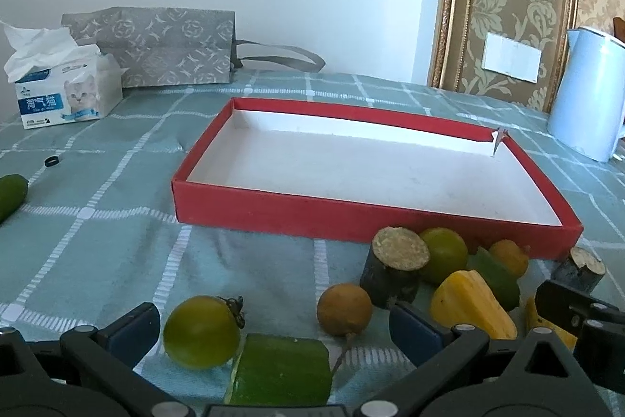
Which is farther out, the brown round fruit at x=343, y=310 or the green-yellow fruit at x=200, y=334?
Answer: the brown round fruit
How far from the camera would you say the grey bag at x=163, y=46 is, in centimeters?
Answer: 48.4 centimeters
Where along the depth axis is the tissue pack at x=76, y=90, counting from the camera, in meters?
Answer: 0.379 meters
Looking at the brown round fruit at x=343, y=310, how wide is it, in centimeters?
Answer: 2.8 centimeters
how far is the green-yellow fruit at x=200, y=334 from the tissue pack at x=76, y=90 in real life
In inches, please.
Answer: 15.3 inches
